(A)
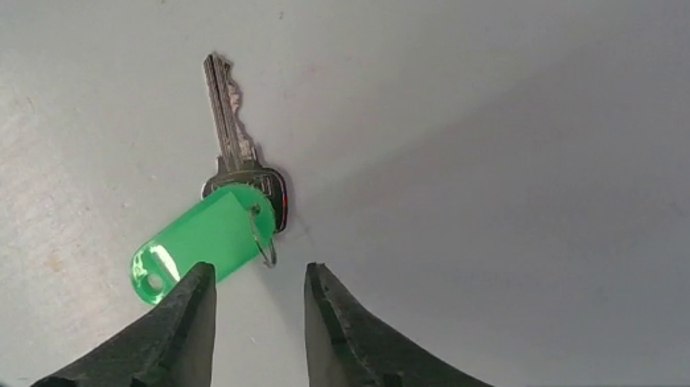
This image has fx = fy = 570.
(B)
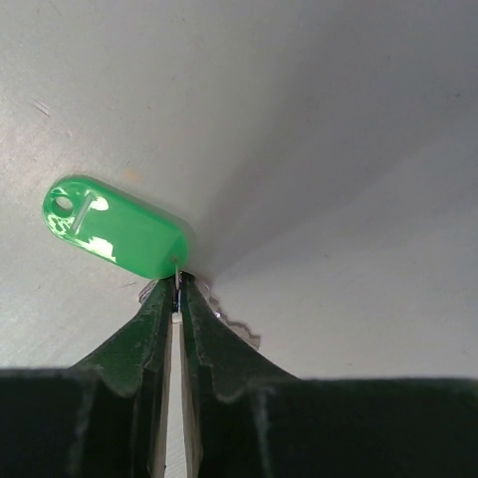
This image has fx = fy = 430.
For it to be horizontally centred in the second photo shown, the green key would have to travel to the right.
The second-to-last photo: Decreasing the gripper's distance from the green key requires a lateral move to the left.
